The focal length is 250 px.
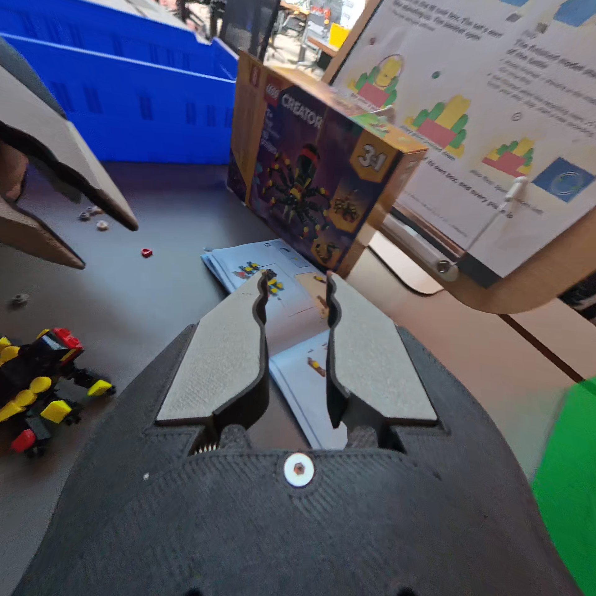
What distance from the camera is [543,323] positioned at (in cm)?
35.3

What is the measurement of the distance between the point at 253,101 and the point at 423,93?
0.169 meters

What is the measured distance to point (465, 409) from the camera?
0.065m

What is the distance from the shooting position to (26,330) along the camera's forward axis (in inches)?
6.57

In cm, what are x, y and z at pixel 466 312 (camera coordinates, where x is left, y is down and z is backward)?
(-21.4, 1.8, -31.7)

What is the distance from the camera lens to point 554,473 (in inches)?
7.47

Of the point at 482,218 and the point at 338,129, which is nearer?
the point at 338,129

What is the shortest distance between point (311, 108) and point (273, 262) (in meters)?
0.136

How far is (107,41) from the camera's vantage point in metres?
0.349

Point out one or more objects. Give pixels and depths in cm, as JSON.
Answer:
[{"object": "printed sheet", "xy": [483, 113], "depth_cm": 22.5}, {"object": "booklet", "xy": [300, 387], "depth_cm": 19.2}]

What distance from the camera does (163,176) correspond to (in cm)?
31.4

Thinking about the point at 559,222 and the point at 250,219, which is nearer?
the point at 559,222

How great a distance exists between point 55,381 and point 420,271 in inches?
14.49

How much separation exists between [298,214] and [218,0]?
3863 millimetres

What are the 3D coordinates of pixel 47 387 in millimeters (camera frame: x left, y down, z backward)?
(130, 47, -130)

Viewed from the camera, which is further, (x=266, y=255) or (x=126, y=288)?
(x=266, y=255)

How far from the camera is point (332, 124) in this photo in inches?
7.92

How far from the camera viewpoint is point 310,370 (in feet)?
0.665
